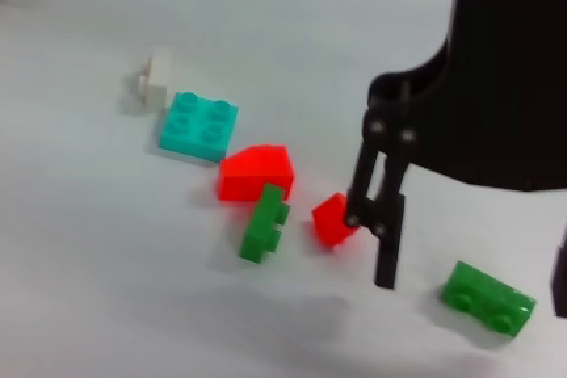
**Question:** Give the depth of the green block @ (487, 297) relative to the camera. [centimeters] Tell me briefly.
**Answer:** Close to 30.6 cm.

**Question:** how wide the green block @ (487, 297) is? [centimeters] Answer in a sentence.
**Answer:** That'd be about 1.7 cm.

